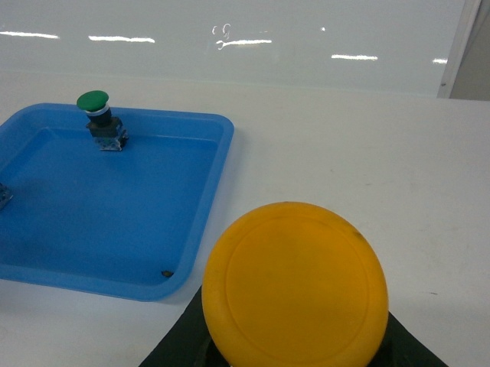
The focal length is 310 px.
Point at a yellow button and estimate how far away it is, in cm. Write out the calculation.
Location: (295, 284)
Endpoints: (202, 284), (386, 284)
Apparent size = 386 - 202 = 184 px
Actual size ≈ 3.9 cm
Depth = focal length × actual size / apparent size = 310 × 3.9 / 184 = 6.6 cm
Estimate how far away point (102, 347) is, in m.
0.267
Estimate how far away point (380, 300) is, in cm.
6.3
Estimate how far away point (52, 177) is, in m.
0.398
